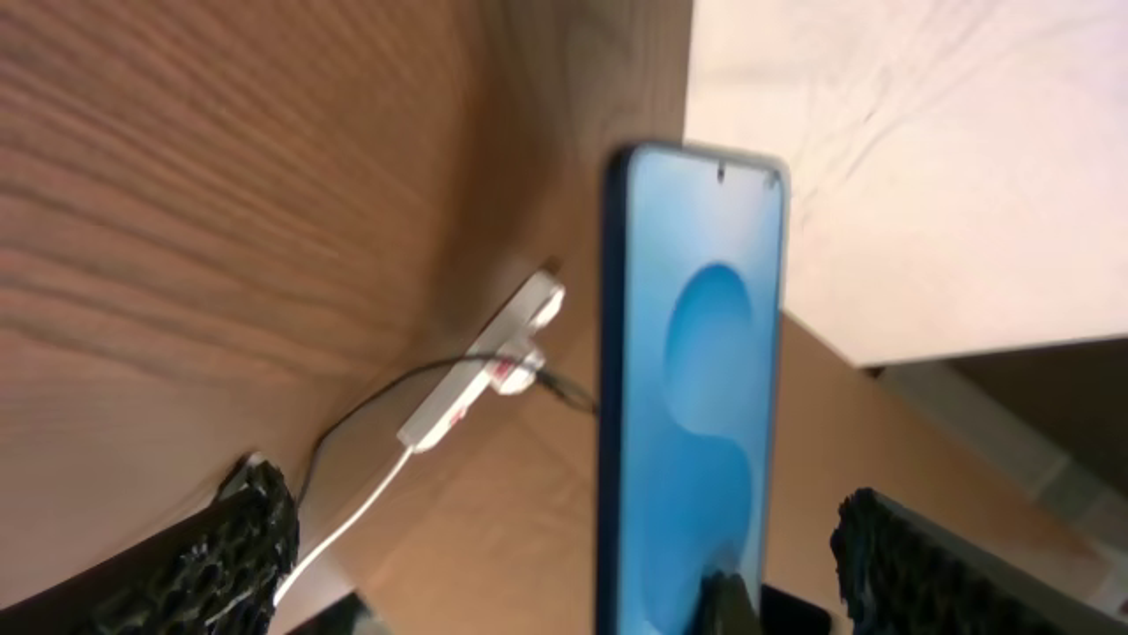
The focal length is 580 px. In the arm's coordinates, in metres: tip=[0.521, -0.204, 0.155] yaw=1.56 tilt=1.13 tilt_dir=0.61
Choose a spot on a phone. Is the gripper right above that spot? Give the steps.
Phone: pixel (695, 201)
Going straight down, the gripper lands at: (3, 20)
Gap right in the picture: about 0.070 m
Gap up in the picture: about -0.016 m
Picture right, in the arm's axes = (cos(yaw), sin(yaw)) = (cos(1.56), sin(1.56)) = (0.011, 1.000)
Picture up, in the arm's axes = (-sin(yaw), cos(yaw)) = (-1.000, 0.011)
Move = gap right * picture right + gap up * picture up = 0.070 * (0.011, 1.000) + (-0.016) * (-1.000, 0.011) = (0.017, 0.070) m
New position = tip + move = (0.521, -0.204) + (0.017, 0.070) = (0.538, -0.134) m
Length of the move = sqrt(0.017^2 + 0.070^2) = 0.072 m
Lined up (within 0.02 m)? 0.072 >= 0.02, so no
